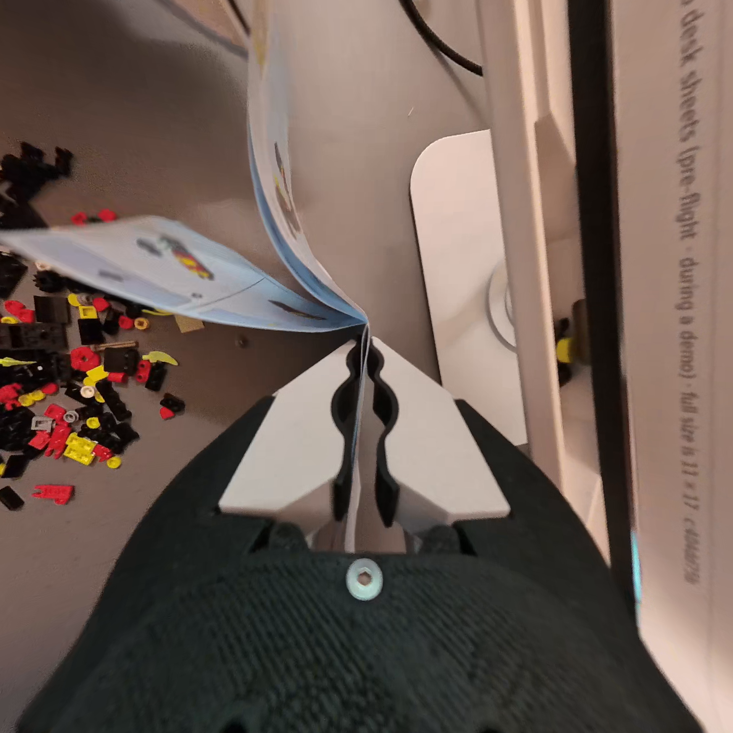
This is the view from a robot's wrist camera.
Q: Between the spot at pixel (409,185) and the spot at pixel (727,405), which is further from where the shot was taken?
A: spot at pixel (409,185)
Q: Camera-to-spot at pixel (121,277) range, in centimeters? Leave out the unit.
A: 11.1
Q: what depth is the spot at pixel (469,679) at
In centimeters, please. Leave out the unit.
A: 4.0
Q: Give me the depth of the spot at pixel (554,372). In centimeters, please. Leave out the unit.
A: 8.3
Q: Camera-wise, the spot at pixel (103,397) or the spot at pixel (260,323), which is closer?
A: spot at pixel (260,323)
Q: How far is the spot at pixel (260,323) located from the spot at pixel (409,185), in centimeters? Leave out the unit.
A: 15.0
